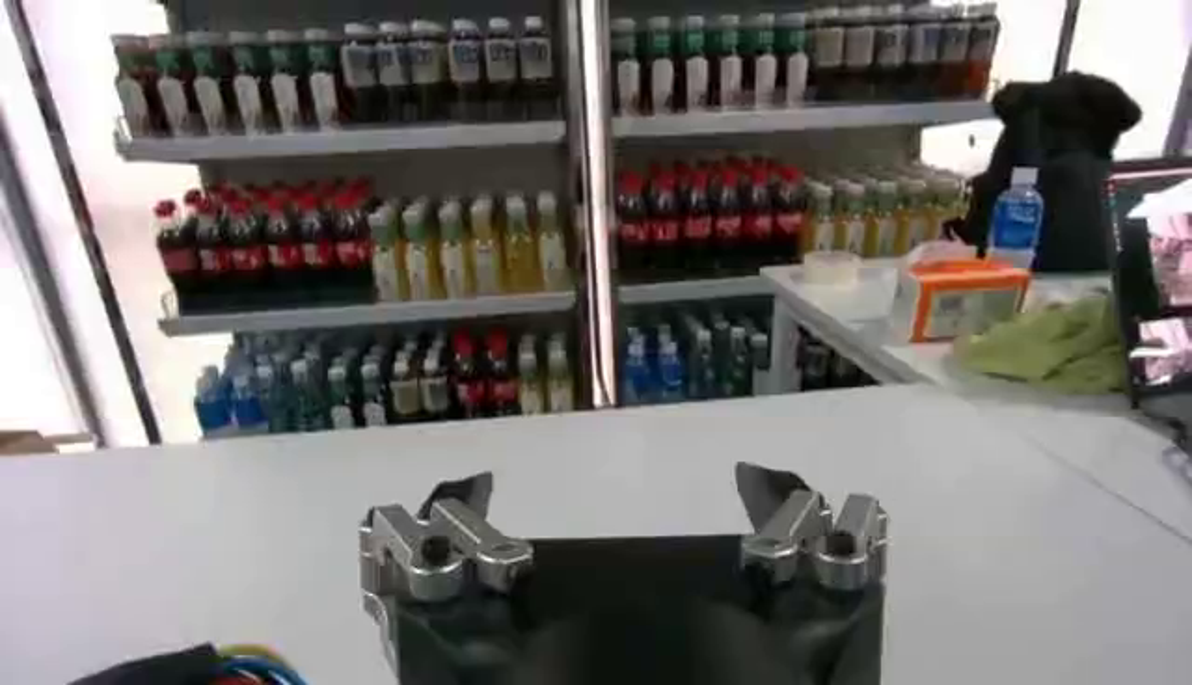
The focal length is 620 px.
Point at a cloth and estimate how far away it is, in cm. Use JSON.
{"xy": [1053, 349], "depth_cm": 67.8}
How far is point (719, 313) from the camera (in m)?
1.577
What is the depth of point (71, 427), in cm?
202.6
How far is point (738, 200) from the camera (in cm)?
138.4
